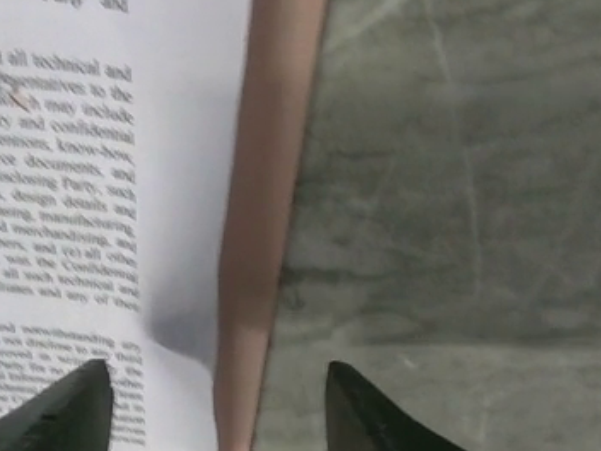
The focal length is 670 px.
Q: What's the distance from my viewpoint to the spot at pixel (588,146)?
A: Relative to the camera, the spot at pixel (588,146) sits at a depth of 5 inches.
Q: Figure out whether the spot at pixel (21,23) or the spot at pixel (108,236) is nearer the camera.
A: From the camera's viewpoint, the closer of the spot at pixel (108,236) and the spot at pixel (21,23) is the spot at pixel (21,23).
Q: How far from the camera would you say the spot at pixel (166,28) is?
A: The spot at pixel (166,28) sits 5 inches from the camera.
Q: Give the depth of the spot at pixel (11,270) relative to the camera.
A: The camera's distance to the spot at pixel (11,270) comes out to 6 inches.
Q: Distance of the spot at pixel (245,74) from the lens?
A: Along the camera's viewing axis, the spot at pixel (245,74) is 5 inches out.
Q: What's the depth of the spot at pixel (451,424) in this frame?
A: From the look of it, the spot at pixel (451,424) is 7 inches from the camera.
Q: Can you estimate how far the spot at pixel (588,146) is from the spot at pixel (21,23)?
A: The spot at pixel (588,146) lies at a distance from the spot at pixel (21,23) of about 4 inches.
